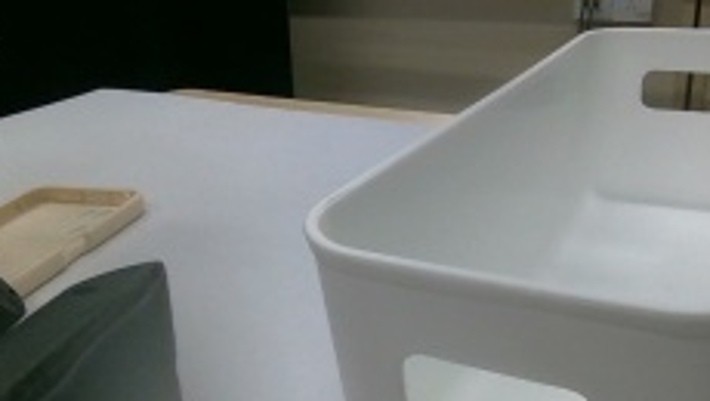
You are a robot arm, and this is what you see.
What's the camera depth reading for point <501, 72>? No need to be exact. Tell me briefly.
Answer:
Roughly 63 in.
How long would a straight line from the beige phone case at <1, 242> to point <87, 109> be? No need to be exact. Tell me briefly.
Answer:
About 12 in, straight-line.
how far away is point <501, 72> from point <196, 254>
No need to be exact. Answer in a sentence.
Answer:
I get 54 in.
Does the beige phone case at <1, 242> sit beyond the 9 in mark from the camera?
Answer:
Yes.
